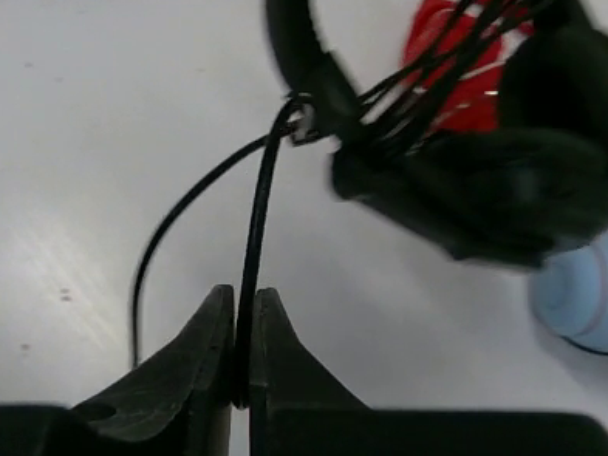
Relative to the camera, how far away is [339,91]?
0.226 meters

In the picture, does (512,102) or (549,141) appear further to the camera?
(512,102)

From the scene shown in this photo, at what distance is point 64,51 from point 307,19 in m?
0.312

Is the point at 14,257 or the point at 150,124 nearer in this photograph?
the point at 14,257

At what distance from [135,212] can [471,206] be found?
0.255 meters

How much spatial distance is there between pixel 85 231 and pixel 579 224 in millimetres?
305

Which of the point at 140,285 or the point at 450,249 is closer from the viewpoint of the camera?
the point at 450,249

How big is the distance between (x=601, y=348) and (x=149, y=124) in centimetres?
35.8

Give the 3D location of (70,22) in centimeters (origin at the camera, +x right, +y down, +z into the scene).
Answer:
(-19.0, -16.7, 47.8)

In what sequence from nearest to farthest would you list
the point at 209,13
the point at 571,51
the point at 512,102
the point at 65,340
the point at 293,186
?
the point at 571,51, the point at 512,102, the point at 65,340, the point at 293,186, the point at 209,13

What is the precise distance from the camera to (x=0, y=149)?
420mm

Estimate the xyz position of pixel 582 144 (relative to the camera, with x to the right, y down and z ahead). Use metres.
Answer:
(0.113, -0.034, 0.253)

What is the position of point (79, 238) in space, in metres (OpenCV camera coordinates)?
(-0.154, 0.007, 0.407)

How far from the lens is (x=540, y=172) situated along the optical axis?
246 mm

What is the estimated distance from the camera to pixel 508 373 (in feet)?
1.445

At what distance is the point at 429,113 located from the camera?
9.42 inches

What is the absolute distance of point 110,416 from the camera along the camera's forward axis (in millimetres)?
71

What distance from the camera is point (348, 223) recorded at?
46.1 cm

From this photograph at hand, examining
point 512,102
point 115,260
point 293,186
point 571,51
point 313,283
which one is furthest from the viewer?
point 293,186

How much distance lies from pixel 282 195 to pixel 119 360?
0.167m

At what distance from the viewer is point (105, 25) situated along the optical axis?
48.5 cm

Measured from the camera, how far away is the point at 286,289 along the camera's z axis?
0.427 m

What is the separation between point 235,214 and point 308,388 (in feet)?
1.190
